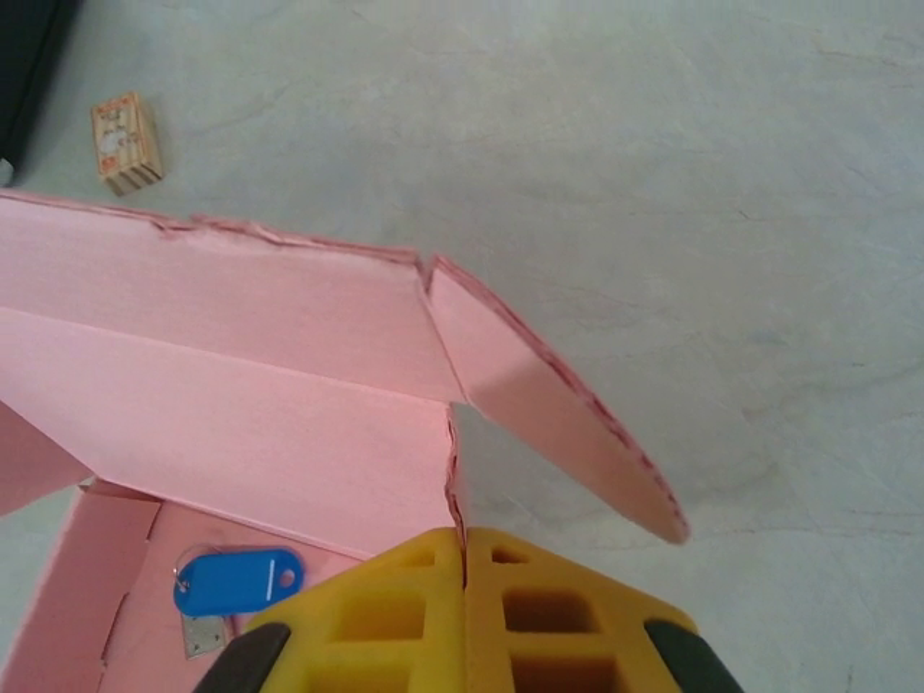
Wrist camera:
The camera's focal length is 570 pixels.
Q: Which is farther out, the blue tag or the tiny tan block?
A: The tiny tan block
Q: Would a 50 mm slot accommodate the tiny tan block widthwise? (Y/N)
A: Y
